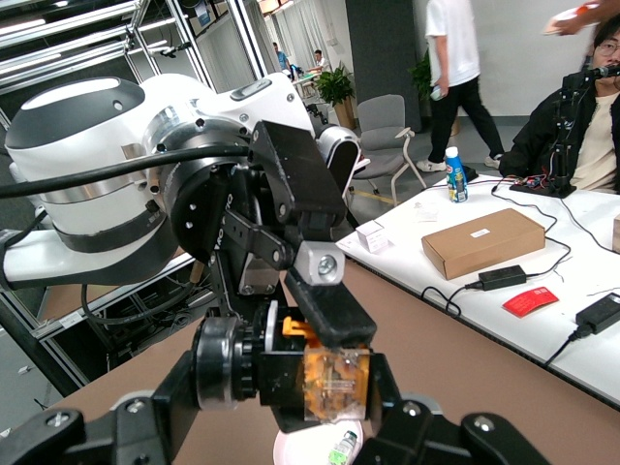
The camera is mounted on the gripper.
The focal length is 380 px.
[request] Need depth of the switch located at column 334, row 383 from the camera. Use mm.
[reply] 135 millimetres
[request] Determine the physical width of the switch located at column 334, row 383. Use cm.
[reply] 2.3 centimetres
